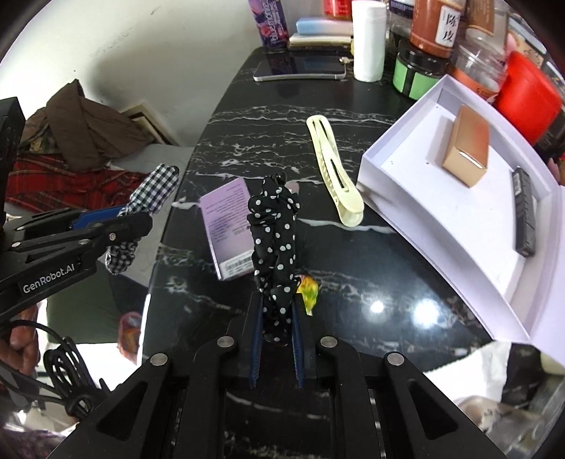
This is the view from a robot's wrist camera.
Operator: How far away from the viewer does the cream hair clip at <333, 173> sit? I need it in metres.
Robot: Estimated at 0.189 m.
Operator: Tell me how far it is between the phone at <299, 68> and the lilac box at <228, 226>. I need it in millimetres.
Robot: That's roughly 278 mm.
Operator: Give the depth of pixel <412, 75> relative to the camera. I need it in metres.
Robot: Its depth is about 0.192 m.
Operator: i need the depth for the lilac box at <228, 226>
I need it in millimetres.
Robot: It's about 195 mm away.
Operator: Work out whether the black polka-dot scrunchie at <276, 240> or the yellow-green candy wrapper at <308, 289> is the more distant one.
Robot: the yellow-green candy wrapper
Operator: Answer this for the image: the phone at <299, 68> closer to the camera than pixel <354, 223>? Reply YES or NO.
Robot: NO
